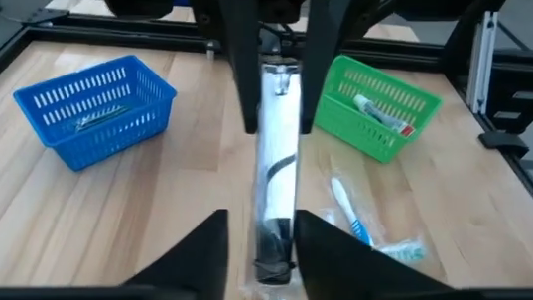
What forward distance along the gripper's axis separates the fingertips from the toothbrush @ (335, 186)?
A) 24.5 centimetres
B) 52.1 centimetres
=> A
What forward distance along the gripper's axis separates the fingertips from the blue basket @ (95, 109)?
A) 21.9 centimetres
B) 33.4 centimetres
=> B
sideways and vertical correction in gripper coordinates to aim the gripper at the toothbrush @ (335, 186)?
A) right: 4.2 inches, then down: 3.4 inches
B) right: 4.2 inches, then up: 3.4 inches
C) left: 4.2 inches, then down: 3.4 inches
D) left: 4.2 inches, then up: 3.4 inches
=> A
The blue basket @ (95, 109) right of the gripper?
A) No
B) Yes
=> A
